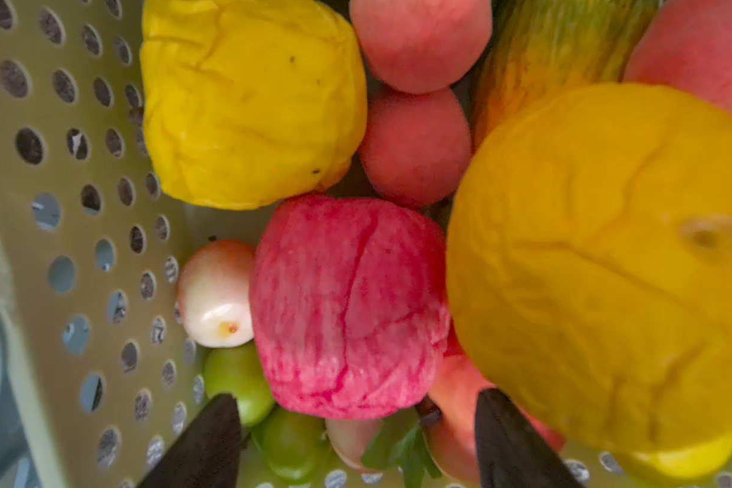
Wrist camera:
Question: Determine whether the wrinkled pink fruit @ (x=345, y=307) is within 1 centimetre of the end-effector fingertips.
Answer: No.

